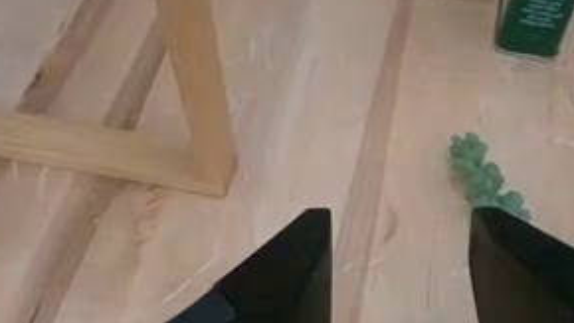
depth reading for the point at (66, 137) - 30.3 cm.
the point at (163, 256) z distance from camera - 26.5 cm.
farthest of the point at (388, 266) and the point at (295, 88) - The point at (295, 88).
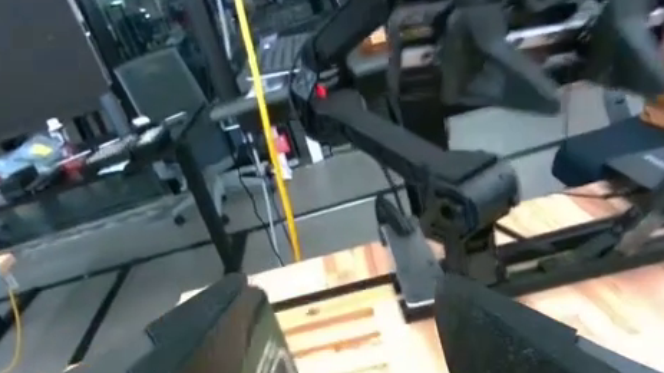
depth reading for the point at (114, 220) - 337.0 cm.
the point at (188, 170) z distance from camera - 195.1 cm.
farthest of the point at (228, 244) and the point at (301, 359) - The point at (228, 244).
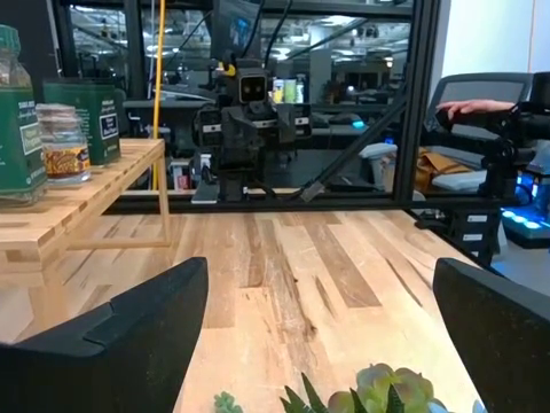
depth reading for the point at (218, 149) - 62.1 cm.
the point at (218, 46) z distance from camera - 60.6 cm.
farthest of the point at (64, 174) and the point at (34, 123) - The point at (64, 174).
